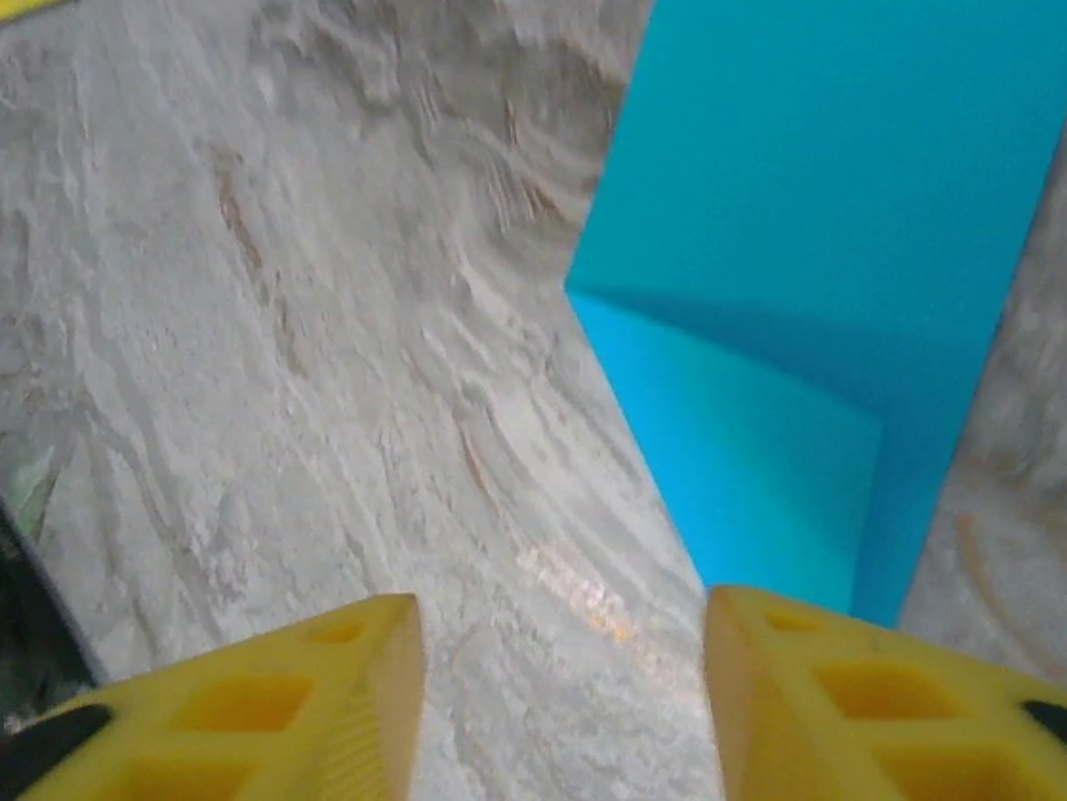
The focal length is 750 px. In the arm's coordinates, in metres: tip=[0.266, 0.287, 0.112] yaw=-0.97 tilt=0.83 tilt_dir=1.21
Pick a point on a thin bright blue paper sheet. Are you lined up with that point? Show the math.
Thin bright blue paper sheet: at (848, 100)
Going straight down, the gripper lands at: (780, 564)
Error right in the image ≈ 0.027 m
Error up in the image ≈ 0.104 m
Image right, in the arm's axes = (cos(yaw), sin(yaw)) = (cos(-0.97), sin(-0.97)) = (0.565, -0.825)
Image up, in the arm's axes = (-sin(yaw), cos(yaw)) = (0.825, 0.565)
Move = error right · image right + error up · image up = 0.027 · (0.565, -0.825) + 0.104 · (0.825, 0.565) = (0.101, 0.036) m
New position = tip + move = (0.266, 0.287) + (0.101, 0.036) = (0.367, 0.323) m
Length of the move = √(0.101² + 0.036²) = 0.107 m
Lined up (within 0.02 m)? 0.107 ≥ 0.02, so no
